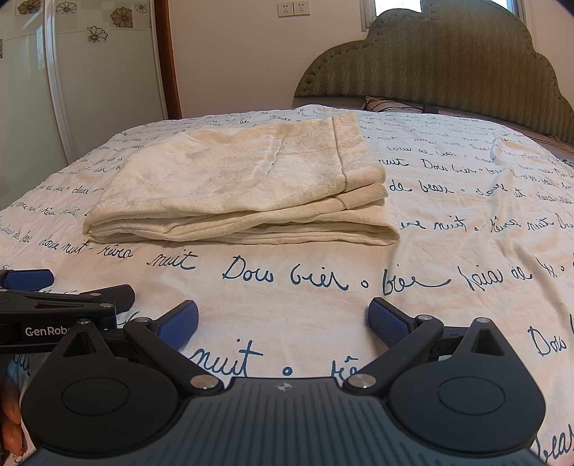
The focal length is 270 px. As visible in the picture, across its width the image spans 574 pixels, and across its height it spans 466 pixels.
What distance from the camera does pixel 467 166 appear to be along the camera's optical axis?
29.9cm

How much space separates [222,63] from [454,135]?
1.34 meters

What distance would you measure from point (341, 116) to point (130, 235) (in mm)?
278

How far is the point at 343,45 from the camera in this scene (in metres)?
1.10

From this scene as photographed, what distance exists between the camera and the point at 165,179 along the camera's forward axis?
0.24 m

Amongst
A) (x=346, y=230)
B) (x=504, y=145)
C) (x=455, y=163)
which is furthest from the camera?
(x=504, y=145)

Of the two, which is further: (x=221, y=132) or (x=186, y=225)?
(x=221, y=132)

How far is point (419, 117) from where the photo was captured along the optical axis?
0.60 meters

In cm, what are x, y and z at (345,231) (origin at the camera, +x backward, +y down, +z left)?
(-19.6, -0.7, -4.5)

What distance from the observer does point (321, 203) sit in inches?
7.73

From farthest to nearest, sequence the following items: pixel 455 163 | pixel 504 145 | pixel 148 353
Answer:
pixel 504 145 → pixel 455 163 → pixel 148 353

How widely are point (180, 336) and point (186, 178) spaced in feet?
0.58

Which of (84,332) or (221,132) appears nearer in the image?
(84,332)

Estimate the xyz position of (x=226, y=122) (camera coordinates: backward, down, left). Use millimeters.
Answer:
(-586, -282, 139)

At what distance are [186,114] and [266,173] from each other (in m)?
1.55

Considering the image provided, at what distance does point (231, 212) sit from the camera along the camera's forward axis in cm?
19.5

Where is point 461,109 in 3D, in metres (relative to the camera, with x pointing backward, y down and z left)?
(-1.139, -0.742, -0.999)

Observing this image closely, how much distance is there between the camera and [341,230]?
0.20 meters

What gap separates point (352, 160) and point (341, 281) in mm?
126

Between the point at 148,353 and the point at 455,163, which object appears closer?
the point at 148,353

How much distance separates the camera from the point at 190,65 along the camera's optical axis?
127.7 centimetres

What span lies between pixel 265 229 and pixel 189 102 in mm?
1589

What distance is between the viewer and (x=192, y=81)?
1.34 meters
